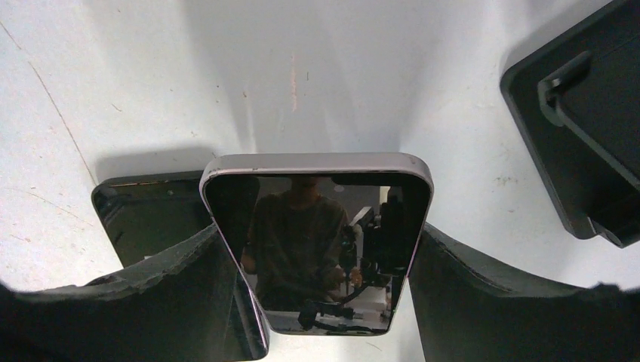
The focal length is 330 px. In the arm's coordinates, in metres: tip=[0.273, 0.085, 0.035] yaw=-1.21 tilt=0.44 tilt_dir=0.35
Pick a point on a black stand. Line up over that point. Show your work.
Black stand: at (585, 128)
Where the gripper would land: (321, 220)
Offset right in the image ≈ 0.091 m
Offset up in the image ≈ 0.048 m
Image right, in the arm's axes = (cos(yaw), sin(yaw)) = (cos(-1.21), sin(-1.21)) = (0.353, -0.936)
Image up, in the arm's axes = (-sin(yaw), cos(yaw)) = (0.936, 0.353)
Move = offset right × image right + offset up × image up = 0.091 × (0.353, -0.936) + 0.048 × (0.936, 0.353) = (0.077, -0.068) m
New position = tip + move = (0.273, 0.085) + (0.077, -0.068) = (0.350, 0.017) m
Distance to move = √(0.077² + (-0.068)²) = 0.103 m
Already lined up (within 0.02 m)? 0.103 ≥ 0.02, so no
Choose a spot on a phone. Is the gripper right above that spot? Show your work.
Phone: at (317, 241)
Where the gripper would land: (321, 220)
Offset right in the image ≈ -0.002 m
Offset up in the image ≈ 0.010 m (as if seen from straight overhead; perspective puts the point's pixel below the landing spot)
Image right, in the arm's axes = (cos(yaw), sin(yaw)) = (cos(-1.21), sin(-1.21)) = (0.353, -0.936)
Image up, in the arm's axes = (-sin(yaw), cos(yaw)) = (0.936, 0.353)
Move = offset right × image right + offset up × image up = -0.002 × (0.353, -0.936) + 0.010 × (0.936, 0.353) = (0.009, 0.005) m
New position = tip + move = (0.273, 0.085) + (0.009, 0.005) = (0.282, 0.090) m
Distance to move = √(0.009² + 0.005²) = 0.010 m
Lined up (within 0.02 m)? 0.010 < 0.02, so yes
